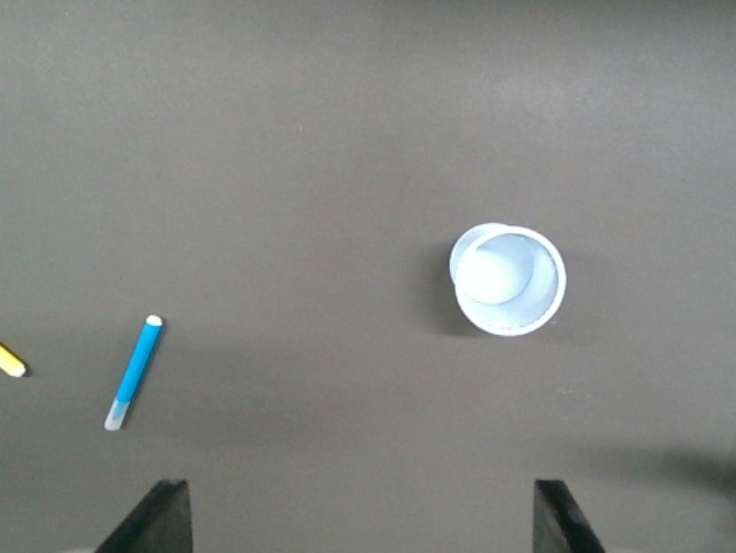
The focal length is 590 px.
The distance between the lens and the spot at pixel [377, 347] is 0.594 metres.
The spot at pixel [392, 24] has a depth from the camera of 0.548 metres.
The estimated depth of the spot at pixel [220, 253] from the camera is 0.591 metres.
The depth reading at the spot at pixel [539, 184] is 0.559 metres.
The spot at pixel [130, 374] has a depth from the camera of 0.602 metres.
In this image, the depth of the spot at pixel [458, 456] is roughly 0.605 metres.
